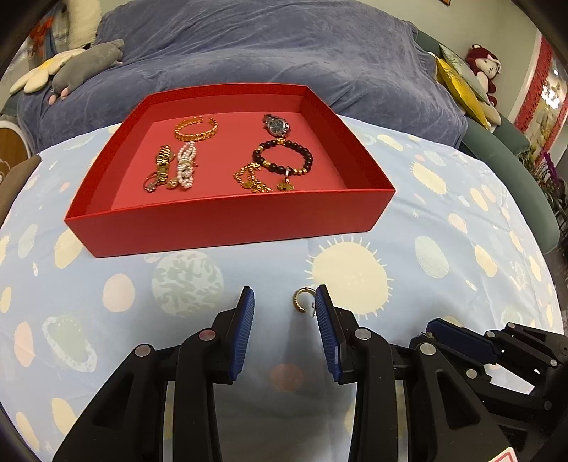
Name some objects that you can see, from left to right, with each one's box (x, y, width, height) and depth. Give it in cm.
1. red box: [65, 84, 330, 173], 13.3 cm
2. gold ring: [143, 172, 15, 21], 17.6 cm
3. gold bangle: [175, 116, 43, 26], 23.2 cm
4. gold chain: [234, 162, 38, 31], 19.5 cm
5. black bead bracelet: [253, 138, 60, 38], 21.3 cm

